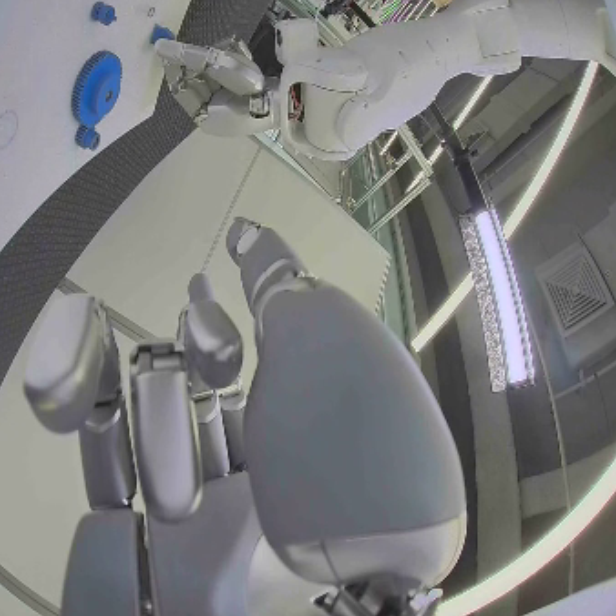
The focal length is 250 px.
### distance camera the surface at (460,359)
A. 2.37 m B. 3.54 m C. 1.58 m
A

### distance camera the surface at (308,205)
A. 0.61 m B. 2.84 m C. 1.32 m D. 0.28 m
C

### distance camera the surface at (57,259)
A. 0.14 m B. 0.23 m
B

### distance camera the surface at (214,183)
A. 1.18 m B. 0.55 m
A

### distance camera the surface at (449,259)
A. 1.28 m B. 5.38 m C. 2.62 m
C

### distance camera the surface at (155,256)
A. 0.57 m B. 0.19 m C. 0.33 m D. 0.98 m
D

